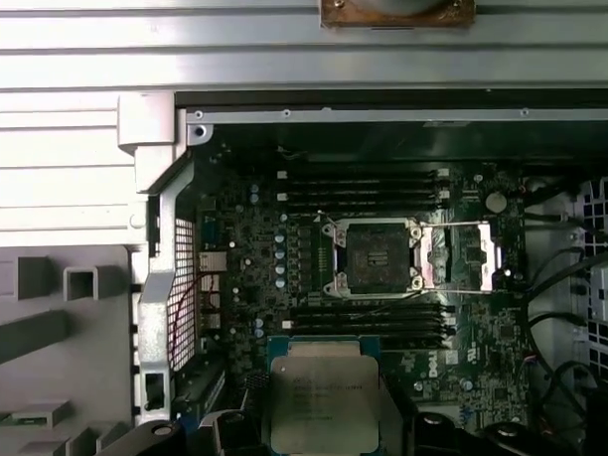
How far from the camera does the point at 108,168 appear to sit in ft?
1.279

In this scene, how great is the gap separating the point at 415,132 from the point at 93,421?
1.267 feet

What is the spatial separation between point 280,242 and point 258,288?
0.047 metres

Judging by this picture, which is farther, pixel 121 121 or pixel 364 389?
pixel 121 121

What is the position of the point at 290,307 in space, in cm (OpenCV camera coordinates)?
(-1.2, 7.4, 36.6)

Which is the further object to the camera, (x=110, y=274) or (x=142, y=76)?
(x=142, y=76)

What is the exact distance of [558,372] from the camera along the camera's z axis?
1.173 ft

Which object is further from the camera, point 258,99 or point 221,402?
point 221,402

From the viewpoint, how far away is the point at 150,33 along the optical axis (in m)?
0.399

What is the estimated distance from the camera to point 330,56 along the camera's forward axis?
0.404 m

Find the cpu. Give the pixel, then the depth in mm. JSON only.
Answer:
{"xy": [323, 403], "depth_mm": 152}

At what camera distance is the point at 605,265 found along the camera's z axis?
0.973 ft

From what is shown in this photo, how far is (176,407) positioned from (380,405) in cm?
15.5

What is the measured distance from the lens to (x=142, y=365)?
0.704 ft

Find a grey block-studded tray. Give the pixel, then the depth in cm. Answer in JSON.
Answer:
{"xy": [45, 321], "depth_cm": 34.8}

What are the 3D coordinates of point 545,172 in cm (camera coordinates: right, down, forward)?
(24.3, -5.6, 39.6)

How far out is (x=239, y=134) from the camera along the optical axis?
25.5cm

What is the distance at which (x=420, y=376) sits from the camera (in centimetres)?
36.7

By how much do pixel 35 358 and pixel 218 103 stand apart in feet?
1.061
